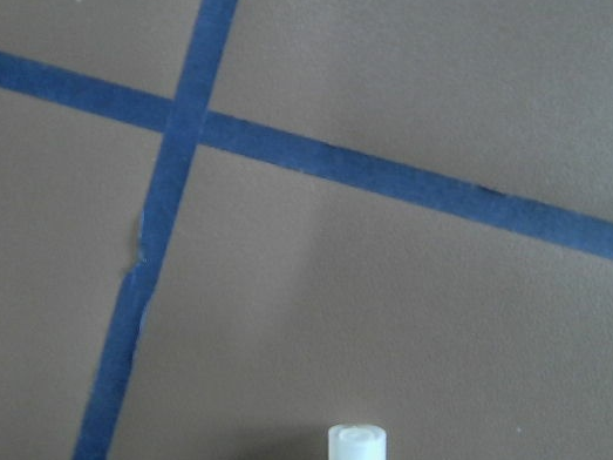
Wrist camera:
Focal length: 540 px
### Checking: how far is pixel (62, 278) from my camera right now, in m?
0.157 meters

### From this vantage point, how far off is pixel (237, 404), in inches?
6.2 inches

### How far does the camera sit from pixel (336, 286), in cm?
15.7 centimeters

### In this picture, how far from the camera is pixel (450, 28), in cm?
15.8 centimeters

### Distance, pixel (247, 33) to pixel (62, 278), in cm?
9.0 centimeters

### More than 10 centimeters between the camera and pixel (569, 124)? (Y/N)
Y

